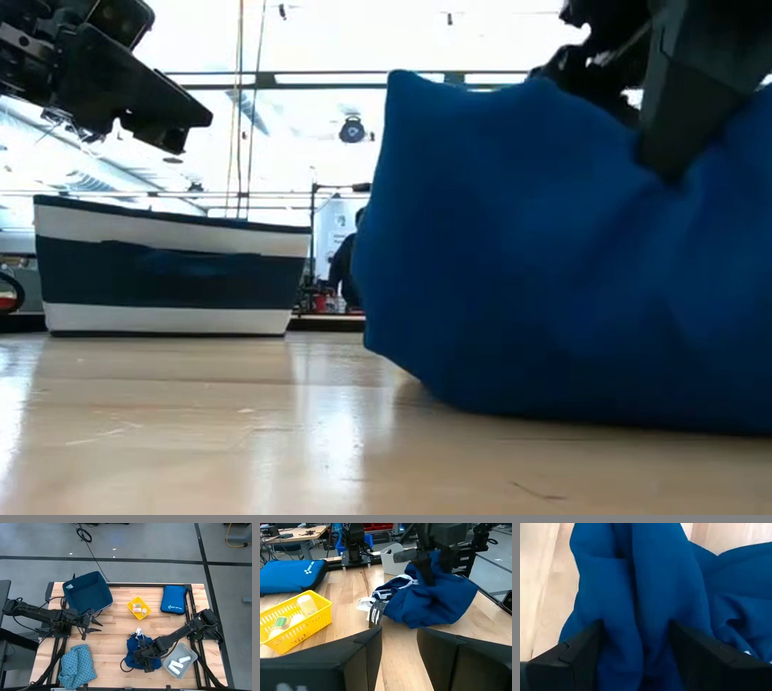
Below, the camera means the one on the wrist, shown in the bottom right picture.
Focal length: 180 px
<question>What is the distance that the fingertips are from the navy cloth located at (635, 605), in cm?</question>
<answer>1.3</answer>
